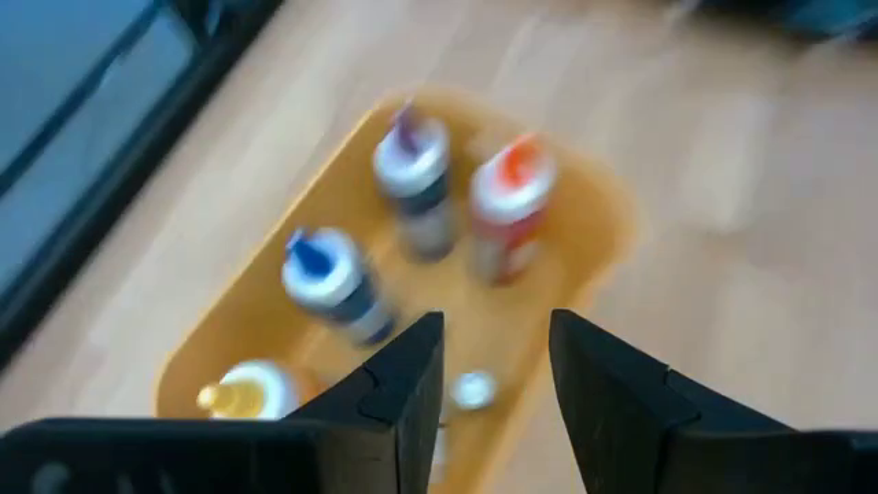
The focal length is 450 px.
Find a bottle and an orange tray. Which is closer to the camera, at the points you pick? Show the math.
Bottle: at (331, 287), depth ≈ 17.8 cm
Orange tray: at (254, 327), depth ≈ 22.0 cm
Comparison: 17.8 < 22.0
Closer: bottle
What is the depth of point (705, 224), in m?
0.279
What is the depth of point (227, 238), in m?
0.291
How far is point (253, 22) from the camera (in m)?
0.352
